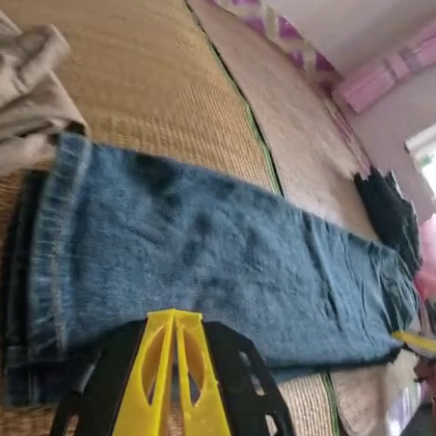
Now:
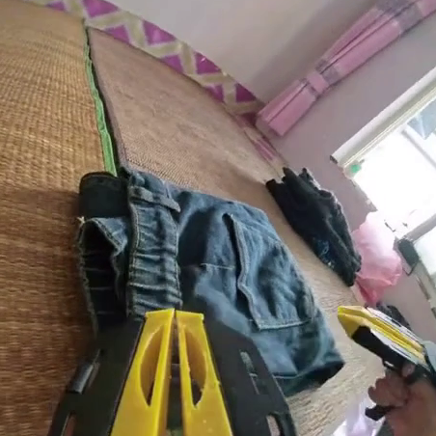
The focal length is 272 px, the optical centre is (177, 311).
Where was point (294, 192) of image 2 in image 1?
[381, 196]
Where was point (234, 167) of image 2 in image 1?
[332, 162]
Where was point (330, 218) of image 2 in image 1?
[406, 226]
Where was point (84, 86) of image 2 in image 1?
[221, 75]
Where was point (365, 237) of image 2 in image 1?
[427, 236]
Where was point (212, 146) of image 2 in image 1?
[314, 138]
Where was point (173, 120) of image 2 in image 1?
[284, 110]
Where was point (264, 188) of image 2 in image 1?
[353, 184]
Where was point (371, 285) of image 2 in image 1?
[425, 282]
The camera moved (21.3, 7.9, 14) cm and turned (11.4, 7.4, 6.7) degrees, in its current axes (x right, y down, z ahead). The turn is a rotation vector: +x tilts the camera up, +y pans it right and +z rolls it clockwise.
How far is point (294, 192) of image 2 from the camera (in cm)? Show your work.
In image 1: (381, 196)
Lens distortion: too large to triangulate
Estimated depth ~ 99.4 cm
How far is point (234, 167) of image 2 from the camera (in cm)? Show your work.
In image 1: (332, 162)
Lens distortion: too large to triangulate
Estimated depth ~ 92.7 cm
